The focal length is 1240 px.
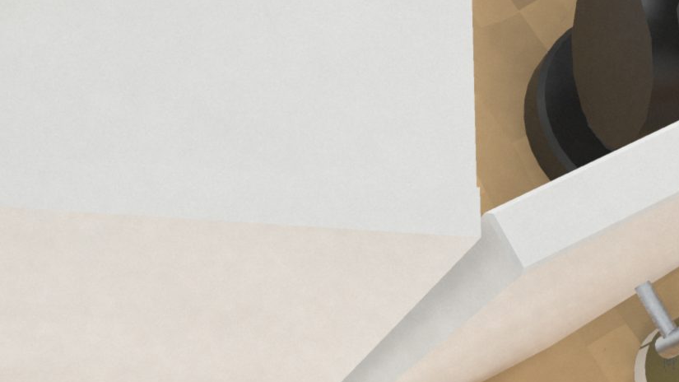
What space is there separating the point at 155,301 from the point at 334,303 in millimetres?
42

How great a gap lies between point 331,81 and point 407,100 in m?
0.016

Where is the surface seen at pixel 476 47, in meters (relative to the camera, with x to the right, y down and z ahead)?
(0.092, -0.097, 0.835)

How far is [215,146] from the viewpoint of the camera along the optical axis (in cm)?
23.4

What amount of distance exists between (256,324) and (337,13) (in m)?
0.095

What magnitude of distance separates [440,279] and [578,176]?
4.7 centimetres

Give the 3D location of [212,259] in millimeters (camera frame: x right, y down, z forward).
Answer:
(-26, 14, 254)

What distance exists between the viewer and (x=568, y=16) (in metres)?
0.855

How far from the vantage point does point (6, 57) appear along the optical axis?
0.233 m

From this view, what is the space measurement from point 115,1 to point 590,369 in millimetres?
590

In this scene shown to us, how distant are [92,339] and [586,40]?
1.567 feet

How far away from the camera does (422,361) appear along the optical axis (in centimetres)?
32.2

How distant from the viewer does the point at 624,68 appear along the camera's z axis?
2.273 ft

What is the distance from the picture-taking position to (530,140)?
81.1 cm

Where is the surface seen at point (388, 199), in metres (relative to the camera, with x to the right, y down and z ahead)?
(0.009, 0.002, 0.236)

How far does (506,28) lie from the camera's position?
0.843 meters

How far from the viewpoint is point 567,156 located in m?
0.781

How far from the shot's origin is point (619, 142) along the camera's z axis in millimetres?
710
